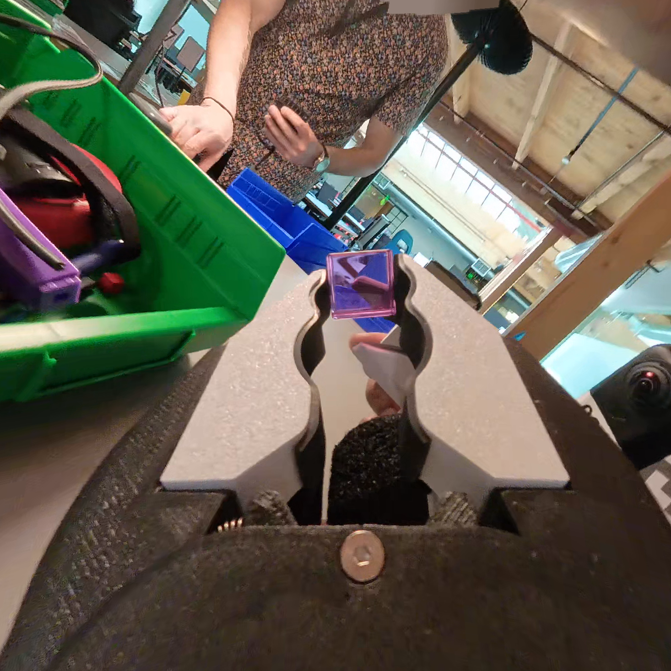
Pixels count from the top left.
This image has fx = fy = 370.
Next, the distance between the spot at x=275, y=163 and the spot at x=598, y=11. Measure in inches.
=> Just about 73.7 in.
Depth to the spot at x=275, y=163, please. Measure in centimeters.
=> It's roughly 97.3 cm from the lens.
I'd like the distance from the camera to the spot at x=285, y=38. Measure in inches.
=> Estimated at 32.5 in.
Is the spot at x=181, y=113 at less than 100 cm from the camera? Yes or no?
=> Yes
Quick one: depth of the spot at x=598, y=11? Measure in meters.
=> 1.542 m from the camera.
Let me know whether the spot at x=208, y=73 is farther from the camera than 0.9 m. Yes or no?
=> No
